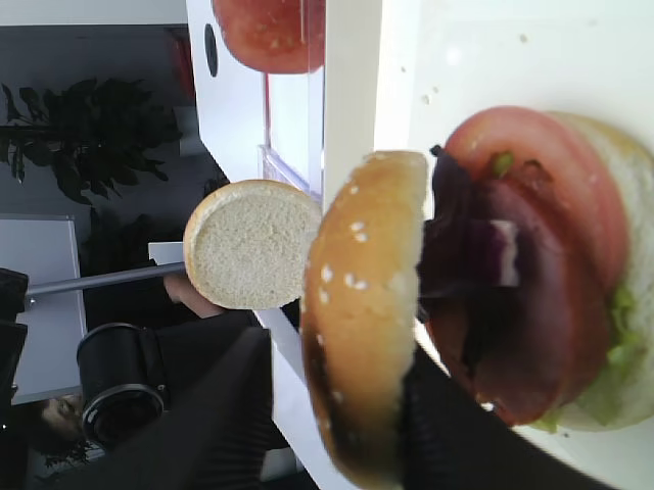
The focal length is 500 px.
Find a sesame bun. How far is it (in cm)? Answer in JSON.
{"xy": [360, 298], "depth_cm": 8.8}
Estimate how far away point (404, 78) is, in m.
0.22
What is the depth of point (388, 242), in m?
0.09
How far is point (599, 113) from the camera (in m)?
0.13
